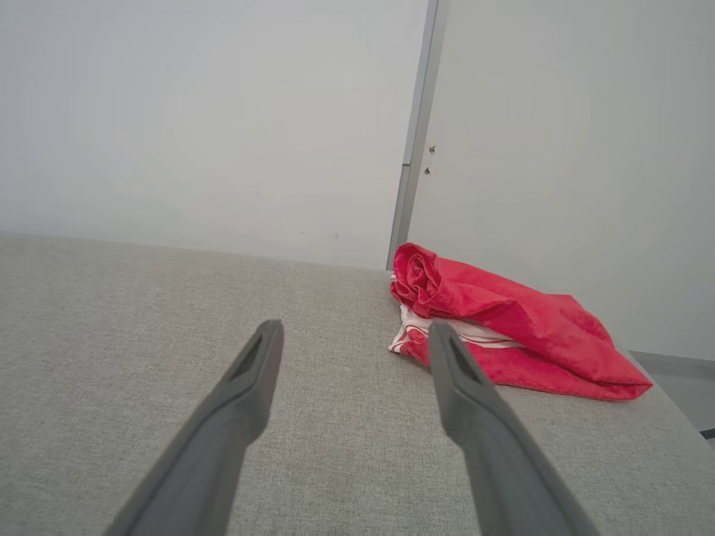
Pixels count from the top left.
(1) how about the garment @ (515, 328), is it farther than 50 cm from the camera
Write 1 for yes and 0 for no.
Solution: 0
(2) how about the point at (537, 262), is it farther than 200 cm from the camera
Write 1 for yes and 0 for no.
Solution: 0
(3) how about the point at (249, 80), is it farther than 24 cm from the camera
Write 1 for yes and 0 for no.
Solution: 1
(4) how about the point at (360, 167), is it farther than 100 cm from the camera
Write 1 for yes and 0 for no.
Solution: 0
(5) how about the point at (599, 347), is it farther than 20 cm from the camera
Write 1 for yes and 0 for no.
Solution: 1
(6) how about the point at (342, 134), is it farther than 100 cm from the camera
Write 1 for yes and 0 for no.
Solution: 0
